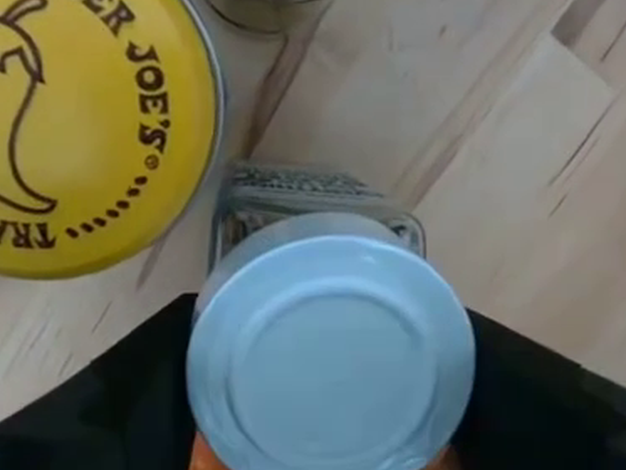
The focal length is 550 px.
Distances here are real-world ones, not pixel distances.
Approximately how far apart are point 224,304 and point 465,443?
46 millimetres

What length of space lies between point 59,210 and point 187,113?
22 mm

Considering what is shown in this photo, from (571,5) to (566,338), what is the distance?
0.389 feet

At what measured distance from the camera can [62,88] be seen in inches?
2.63

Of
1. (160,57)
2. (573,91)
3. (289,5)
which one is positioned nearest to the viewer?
(160,57)

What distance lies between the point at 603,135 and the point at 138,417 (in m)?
0.19

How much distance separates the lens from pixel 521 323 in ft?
0.69

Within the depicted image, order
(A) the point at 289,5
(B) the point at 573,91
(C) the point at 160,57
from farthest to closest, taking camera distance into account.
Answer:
(B) the point at 573,91, (A) the point at 289,5, (C) the point at 160,57

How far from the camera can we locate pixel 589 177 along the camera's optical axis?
199mm

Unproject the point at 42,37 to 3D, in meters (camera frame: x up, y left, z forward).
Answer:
(0.025, 0.034, 0.065)

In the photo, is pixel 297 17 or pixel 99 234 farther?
pixel 297 17

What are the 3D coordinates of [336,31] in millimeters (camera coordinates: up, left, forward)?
(65, -7, 173)

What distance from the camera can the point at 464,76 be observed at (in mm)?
183

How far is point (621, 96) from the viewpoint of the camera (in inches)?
7.60

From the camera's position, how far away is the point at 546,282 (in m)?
0.21

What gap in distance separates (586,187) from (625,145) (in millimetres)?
19

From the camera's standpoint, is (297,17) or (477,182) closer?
(297,17)

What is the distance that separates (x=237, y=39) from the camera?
0.557ft

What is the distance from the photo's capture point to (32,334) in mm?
181

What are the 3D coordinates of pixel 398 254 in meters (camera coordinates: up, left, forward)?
(-0.003, -0.012, 0.080)

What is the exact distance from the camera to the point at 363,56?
0.579 feet

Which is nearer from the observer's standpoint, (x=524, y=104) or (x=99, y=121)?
(x=99, y=121)

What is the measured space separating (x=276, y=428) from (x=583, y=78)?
166mm
